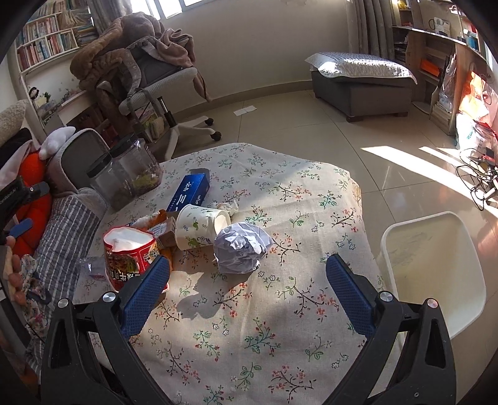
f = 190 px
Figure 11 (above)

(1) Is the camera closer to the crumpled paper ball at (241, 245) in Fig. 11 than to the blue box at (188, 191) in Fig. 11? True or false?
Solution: True.
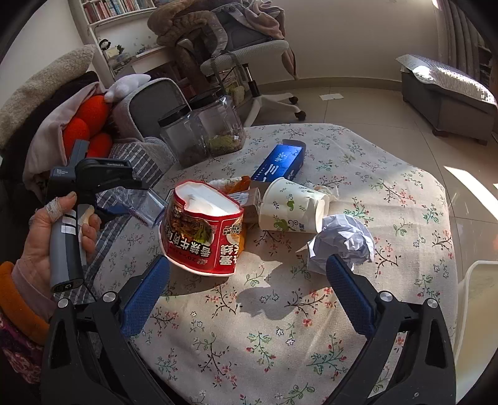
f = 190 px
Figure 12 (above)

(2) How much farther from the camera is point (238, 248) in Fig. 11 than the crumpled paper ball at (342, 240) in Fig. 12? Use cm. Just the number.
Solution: 6.2
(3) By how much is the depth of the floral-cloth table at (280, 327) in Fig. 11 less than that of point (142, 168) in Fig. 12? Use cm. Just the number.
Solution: 26.2
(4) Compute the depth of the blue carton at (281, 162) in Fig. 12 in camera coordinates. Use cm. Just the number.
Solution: 31.8
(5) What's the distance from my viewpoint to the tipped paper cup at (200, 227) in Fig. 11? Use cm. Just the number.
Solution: 28.8
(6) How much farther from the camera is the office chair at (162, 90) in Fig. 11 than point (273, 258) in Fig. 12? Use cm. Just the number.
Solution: 51.7
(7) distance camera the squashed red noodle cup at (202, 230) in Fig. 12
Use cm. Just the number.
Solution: 20.9
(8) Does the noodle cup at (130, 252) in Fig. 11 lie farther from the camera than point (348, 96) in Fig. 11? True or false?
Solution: False.
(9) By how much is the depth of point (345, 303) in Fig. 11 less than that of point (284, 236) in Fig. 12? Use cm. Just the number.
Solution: 19.2
